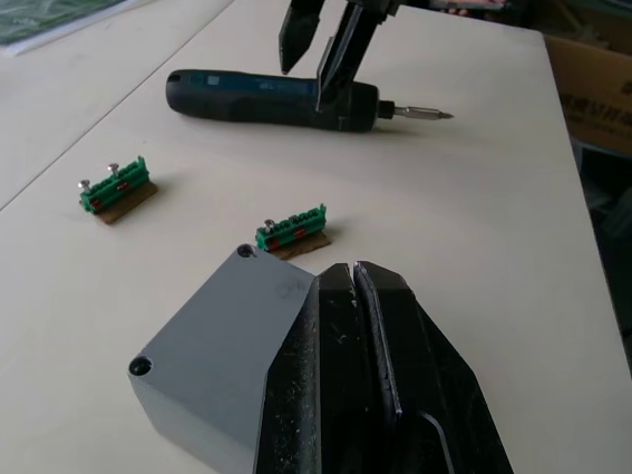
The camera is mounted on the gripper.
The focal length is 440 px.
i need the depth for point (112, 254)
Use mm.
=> About 264 mm
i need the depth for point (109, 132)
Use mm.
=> About 344 mm
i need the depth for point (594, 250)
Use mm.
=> About 306 mm
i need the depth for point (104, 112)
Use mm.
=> About 364 mm
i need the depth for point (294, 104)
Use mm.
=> About 347 mm
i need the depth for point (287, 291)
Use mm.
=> About 188 mm
